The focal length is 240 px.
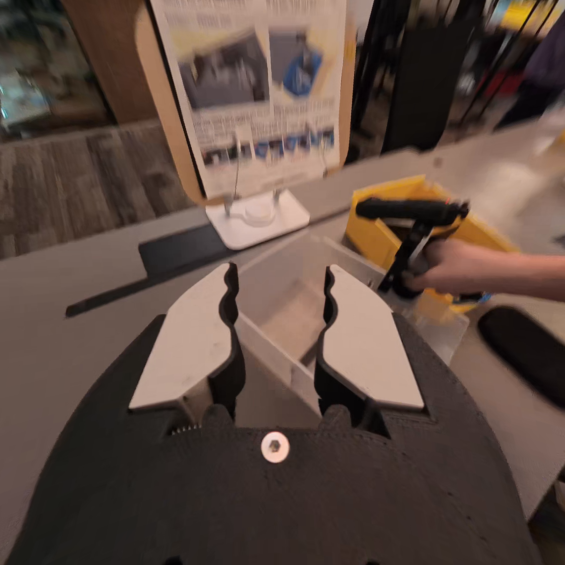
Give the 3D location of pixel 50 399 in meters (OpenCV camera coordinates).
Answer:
(-0.327, 0.164, 0.334)

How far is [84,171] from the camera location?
177.3cm

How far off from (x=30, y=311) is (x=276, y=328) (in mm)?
419

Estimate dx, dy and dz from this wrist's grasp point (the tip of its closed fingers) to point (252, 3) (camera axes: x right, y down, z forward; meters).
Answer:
(-0.037, -0.348, 0.160)

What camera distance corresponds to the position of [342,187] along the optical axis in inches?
27.33

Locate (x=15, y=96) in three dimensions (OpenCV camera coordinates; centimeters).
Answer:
(-232.4, -162.2, 206.2)

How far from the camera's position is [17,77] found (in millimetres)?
2221

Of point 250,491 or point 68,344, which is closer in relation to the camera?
point 250,491

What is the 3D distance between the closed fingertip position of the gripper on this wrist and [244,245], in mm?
399

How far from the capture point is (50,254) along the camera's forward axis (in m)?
0.470

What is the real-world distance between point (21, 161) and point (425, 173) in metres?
2.675

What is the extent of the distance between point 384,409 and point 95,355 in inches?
17.89

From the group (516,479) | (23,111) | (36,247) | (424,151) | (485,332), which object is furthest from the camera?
(23,111)

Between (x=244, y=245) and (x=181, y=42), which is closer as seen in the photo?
(x=181, y=42)

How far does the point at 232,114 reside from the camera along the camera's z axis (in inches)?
13.92

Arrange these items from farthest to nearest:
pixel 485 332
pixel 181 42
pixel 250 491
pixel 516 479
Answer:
pixel 485 332, pixel 516 479, pixel 181 42, pixel 250 491

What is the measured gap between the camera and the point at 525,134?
1.106 meters

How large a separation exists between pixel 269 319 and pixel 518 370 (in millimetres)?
449

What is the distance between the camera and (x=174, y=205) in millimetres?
1641

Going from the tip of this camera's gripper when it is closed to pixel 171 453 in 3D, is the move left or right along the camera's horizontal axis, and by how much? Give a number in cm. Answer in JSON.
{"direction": "left", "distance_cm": 2.3}

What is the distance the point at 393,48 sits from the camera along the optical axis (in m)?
2.149

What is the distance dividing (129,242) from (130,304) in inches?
6.14

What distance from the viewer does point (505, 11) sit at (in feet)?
9.394

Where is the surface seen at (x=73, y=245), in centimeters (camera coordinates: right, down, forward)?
(-42.9, -7.7, 48.8)

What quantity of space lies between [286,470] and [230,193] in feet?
1.344

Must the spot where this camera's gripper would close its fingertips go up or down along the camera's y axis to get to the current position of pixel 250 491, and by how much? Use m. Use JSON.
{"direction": "down", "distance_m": 0.048}

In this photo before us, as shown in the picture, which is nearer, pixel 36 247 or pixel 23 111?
pixel 36 247
